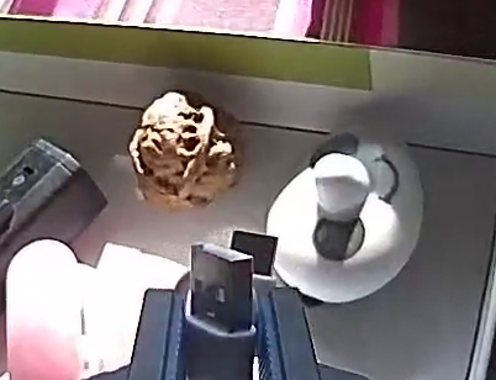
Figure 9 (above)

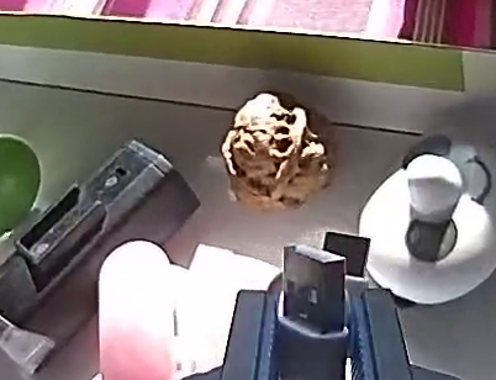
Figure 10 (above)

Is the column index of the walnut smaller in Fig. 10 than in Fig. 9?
No.

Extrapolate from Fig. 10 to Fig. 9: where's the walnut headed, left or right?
Left.

